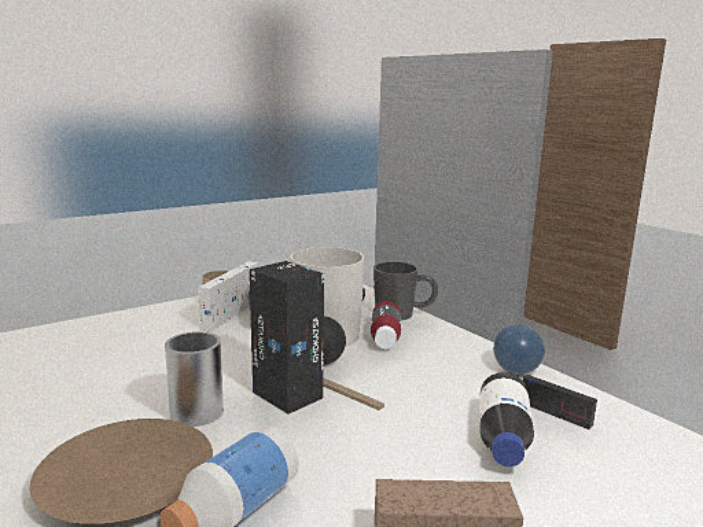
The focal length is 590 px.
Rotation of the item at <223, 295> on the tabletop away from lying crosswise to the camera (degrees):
71°
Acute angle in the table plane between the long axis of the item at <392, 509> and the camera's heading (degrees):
90°
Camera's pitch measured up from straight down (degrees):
74°
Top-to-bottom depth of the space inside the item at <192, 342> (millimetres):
86 mm
